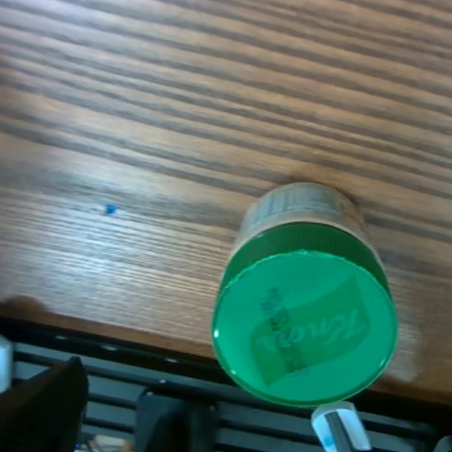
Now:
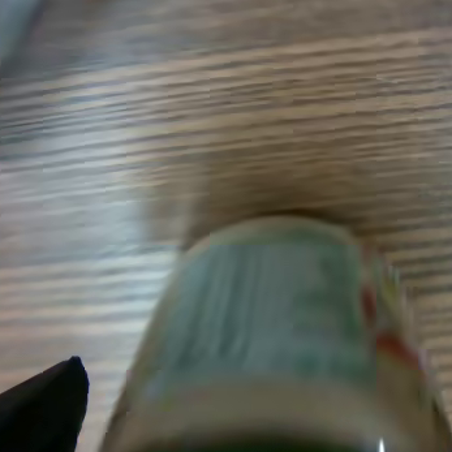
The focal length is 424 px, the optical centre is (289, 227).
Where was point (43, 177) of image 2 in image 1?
out of view
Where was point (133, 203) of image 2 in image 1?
out of view
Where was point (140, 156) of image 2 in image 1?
out of view
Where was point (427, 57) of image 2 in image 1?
out of view
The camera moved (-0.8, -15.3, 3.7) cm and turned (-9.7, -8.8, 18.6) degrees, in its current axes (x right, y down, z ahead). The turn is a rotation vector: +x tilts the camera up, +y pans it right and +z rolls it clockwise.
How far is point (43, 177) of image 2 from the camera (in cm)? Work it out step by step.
In image 1: out of view, so can't triangulate
Depth by eye ≈ 10.5 cm
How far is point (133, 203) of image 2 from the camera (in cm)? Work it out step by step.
In image 1: out of view, so can't triangulate
Depth by eye ≈ 10.9 cm
